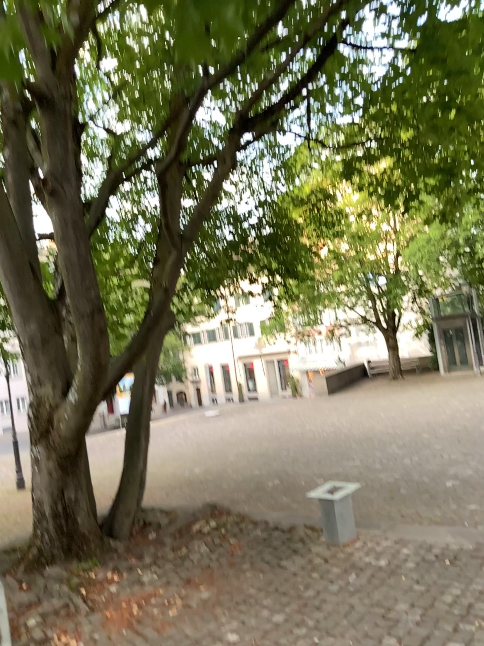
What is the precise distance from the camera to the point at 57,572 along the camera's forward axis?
4.18 meters

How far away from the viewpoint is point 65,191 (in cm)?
355

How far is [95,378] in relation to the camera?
400 centimetres

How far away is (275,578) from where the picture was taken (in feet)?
12.2

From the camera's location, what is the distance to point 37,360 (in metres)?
4.30

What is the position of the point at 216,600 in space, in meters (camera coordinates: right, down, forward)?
(-0.17, 1.85, 3.56)

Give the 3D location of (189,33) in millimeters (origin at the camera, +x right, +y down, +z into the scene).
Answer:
(-127, -679, 1267)

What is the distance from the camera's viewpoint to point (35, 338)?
426 cm

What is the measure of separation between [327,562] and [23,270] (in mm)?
3197

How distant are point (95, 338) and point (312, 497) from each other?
212 cm

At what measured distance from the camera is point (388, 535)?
4203 mm

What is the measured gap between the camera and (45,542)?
175 inches

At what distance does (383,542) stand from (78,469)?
8.27 feet

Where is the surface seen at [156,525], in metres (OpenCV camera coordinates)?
(-0.79, 1.86, 4.92)

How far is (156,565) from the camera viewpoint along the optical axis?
13.8ft
